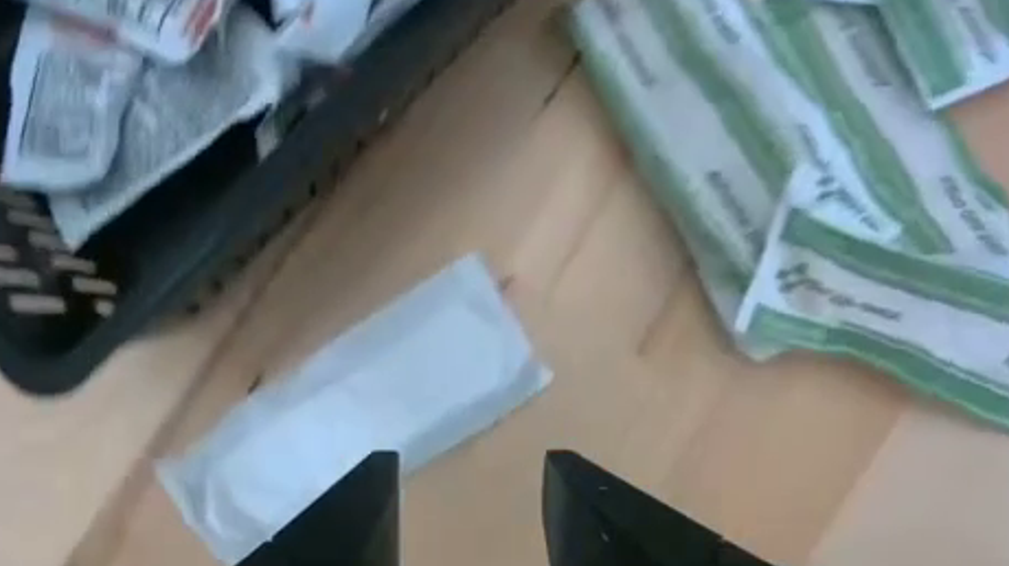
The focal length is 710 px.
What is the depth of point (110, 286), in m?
0.148
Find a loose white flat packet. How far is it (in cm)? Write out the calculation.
Location: (352, 402)
Endpoints: (183, 517), (518, 316)
Apparent size = √((518 − 183)² + (517 − 316)²) = 391 px
Real size ≈ 8.6 cm
Distance from the camera = focal length × real size / apparent size = 710 × 8.6 / 391 = 15.6 cm
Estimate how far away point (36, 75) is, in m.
0.150
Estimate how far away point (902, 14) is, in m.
0.151
